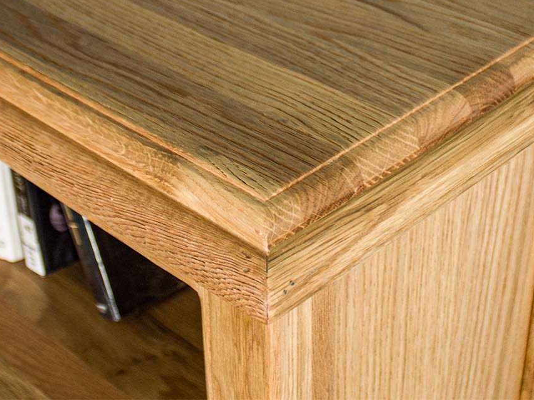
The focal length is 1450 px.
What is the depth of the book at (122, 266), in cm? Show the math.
Edge pixels: (61, 205), (185, 287)
True span ≈ 13.6 cm
Apparent span = √((185 − 61)² + (287 − 205)²) = 149 px
Distance = focal length × true span ÷ apparent span = 1450 × 13.6 ÷ 149 = 132.3 cm
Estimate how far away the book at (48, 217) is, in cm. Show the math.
Edge pixels: (14, 171), (41, 276)
True span ≈ 10.5 cm
Apparent span = √((41 − 14)² + (276 − 171)²) = 108 px
Distance = focal length × true span ÷ apparent span = 1450 × 10.5 ÷ 108 = 141.0 cm
